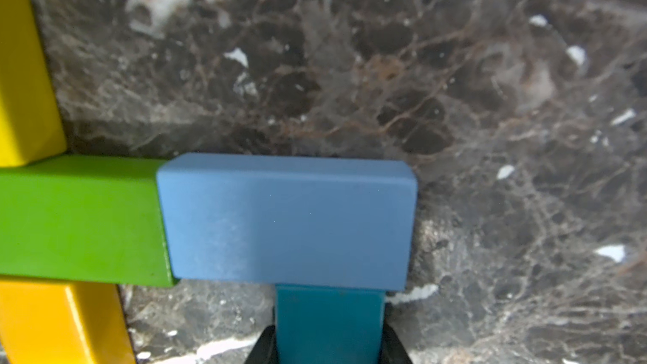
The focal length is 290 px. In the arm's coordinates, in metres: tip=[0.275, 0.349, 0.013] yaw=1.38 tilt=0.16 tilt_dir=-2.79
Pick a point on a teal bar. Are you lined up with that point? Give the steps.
Teal bar: at (329, 351)
Going straight down, the gripper lands at: (327, 332)
Offset right in the image ≈ 0.002 m
Offset up in the image ≈ 0.009 m (as if seen from straight overhead; perspective puts the point's pixel below the landing spot)
Image right, in the arm's axes = (cos(yaw), sin(yaw)) = (cos(1.38), sin(1.38)) = (0.190, 0.982)
Image up, in the arm's axes = (-sin(yaw), cos(yaw)) = (-0.982, 0.190)
Move = offset right × image right + offset up × image up = 0.002 × (0.190, 0.982) + 0.009 × (-0.982, 0.190) = (-0.008, 0.004) m
Goal = tip + move = (0.275, 0.349) + (-0.008, 0.004) = (0.267, 0.353) m
Length of the move = √((-0.008)² + 0.004²) = 0.009 m
Lined up (within 0.02 m)? 0.009 < 0.02, so yes
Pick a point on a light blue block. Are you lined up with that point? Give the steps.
Light blue block: at (287, 222)
Going straight down, the gripper lands at: (327, 332)
Offset right in the image ≈ -0.008 m
Offset up in the image ≈ 0.046 m
Image right, in the arm's axes = (cos(yaw), sin(yaw)) = (cos(1.38), sin(1.38)) = (0.190, 0.982)
Image up, in the arm's axes = (-sin(yaw), cos(yaw)) = (-0.982, 0.190)
Move = offset right × image right + offset up × image up = -0.008 × (0.190, 0.982) + 0.046 × (-0.982, 0.190) = (-0.047, 0.001) m
Goal = tip + move = (0.275, 0.349) + (-0.047, 0.001) = (0.228, 0.350) m
Length of the move = √((-0.047)² + 0.001²) = 0.047 m
Lined up (within 0.02 m)? 0.047 ≥ 0.02, so no
